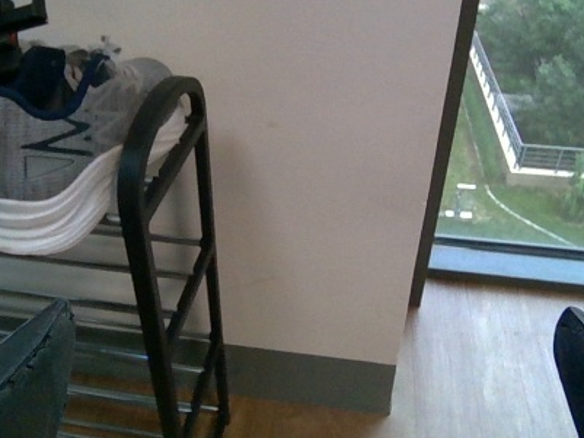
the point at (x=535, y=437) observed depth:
87.0 cm
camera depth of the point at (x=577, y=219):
112.4 cm
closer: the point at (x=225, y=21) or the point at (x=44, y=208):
the point at (x=44, y=208)
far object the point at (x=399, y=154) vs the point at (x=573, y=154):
the point at (x=573, y=154)
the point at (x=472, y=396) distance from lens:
93.3 cm
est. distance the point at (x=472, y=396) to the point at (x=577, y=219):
42.7 cm
